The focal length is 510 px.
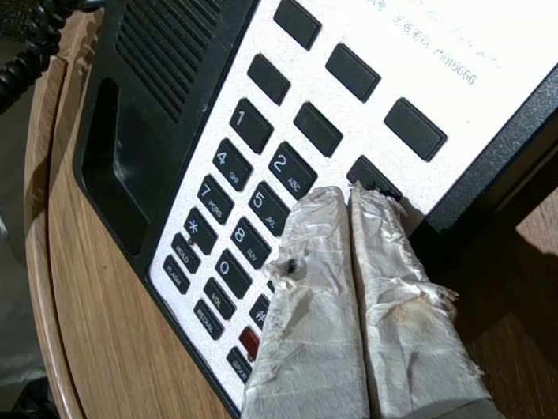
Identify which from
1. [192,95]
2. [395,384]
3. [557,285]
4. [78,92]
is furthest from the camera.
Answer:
[78,92]

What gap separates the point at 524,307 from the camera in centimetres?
14.6

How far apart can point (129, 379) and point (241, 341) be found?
0.15 meters

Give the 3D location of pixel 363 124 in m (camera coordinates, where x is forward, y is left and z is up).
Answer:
(0.126, -0.021, 0.021)

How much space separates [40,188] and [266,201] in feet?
0.79

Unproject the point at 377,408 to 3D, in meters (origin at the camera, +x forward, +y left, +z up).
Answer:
(0.073, -0.015, -0.029)

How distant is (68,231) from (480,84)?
28.4 centimetres

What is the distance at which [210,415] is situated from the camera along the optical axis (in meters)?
0.25

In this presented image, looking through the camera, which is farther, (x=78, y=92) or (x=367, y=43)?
(x=78, y=92)

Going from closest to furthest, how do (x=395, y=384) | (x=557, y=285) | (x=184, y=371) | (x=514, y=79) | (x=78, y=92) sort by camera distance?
(x=395, y=384) → (x=514, y=79) → (x=557, y=285) → (x=184, y=371) → (x=78, y=92)

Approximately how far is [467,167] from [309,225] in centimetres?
3.7

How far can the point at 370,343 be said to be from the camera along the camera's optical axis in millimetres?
82

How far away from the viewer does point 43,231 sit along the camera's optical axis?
0.34 m

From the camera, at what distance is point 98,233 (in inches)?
11.91

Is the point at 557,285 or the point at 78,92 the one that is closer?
the point at 557,285

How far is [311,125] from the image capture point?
0.450 ft

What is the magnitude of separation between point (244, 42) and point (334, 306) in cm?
9.3

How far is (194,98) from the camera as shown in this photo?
0.17m

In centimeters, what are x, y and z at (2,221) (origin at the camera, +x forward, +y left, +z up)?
(51.2, 27.3, -1.3)

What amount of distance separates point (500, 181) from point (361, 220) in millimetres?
32

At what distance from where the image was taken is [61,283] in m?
0.34

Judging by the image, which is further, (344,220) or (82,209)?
(82,209)

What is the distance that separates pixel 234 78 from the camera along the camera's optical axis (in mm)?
156
